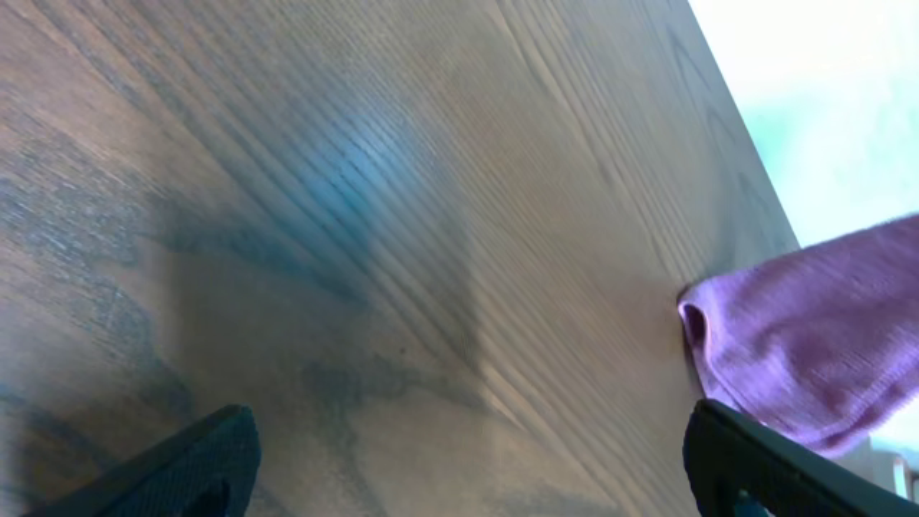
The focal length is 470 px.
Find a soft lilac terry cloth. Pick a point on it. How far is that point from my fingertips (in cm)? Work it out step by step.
Where the fingertips would meet: pixel (459, 425), depth ≈ 9.5 cm
Soft lilac terry cloth: pixel (801, 323), depth ≈ 33.5 cm
Ahead = object depth − fingertip depth = 33.5 − 9.5 = 24.0 cm
Right of the fingertips ≈ 24.7 cm
Down from the fingertips ≈ 1.2 cm
Distance = √(ahead² + right² + down²) = √(24.0² + 24.7² + 1.2²) = 34.5 cm
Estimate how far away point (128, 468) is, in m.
0.069
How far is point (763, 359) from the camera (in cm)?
34.7
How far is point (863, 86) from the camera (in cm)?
56.2
